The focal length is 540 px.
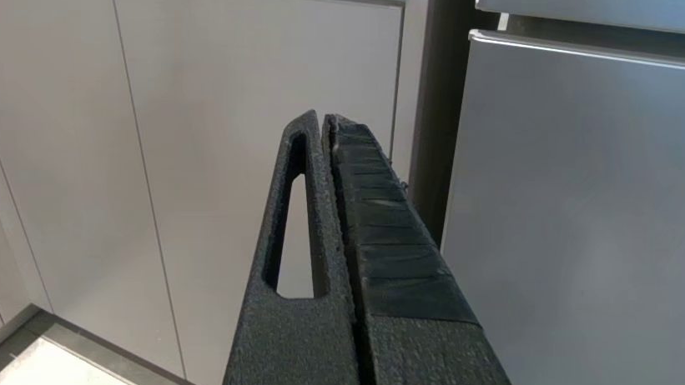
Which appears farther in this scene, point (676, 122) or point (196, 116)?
point (196, 116)

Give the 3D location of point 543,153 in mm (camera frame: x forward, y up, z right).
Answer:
(381, 27, 134)

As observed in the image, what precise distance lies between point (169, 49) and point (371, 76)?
23.1 cm

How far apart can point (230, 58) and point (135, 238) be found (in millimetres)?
363

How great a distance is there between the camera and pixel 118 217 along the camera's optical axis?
76.2 cm

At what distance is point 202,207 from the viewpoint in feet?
2.228

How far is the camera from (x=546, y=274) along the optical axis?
0.431m

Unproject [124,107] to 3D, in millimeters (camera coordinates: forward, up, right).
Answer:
(640, 105, -274)

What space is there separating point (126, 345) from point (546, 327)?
0.751m

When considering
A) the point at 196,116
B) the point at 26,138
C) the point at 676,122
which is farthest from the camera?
the point at 26,138

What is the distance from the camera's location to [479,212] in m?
0.425

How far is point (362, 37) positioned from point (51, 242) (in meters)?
0.685

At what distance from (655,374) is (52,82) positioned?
0.717 meters

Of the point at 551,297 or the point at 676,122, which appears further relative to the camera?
the point at 551,297

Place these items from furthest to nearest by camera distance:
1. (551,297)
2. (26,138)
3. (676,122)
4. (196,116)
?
(26,138)
(196,116)
(551,297)
(676,122)

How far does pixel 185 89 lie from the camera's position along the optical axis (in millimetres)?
587

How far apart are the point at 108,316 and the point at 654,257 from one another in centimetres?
83.7

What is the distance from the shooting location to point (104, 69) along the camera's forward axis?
621 mm

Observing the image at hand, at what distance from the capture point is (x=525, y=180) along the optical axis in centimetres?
39.6

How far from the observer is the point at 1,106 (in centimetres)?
74.2

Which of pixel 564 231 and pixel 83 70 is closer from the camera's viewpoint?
pixel 564 231

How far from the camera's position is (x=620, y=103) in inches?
13.58

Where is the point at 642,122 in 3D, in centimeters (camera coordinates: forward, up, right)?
(34.6, 4.3, 18.0)
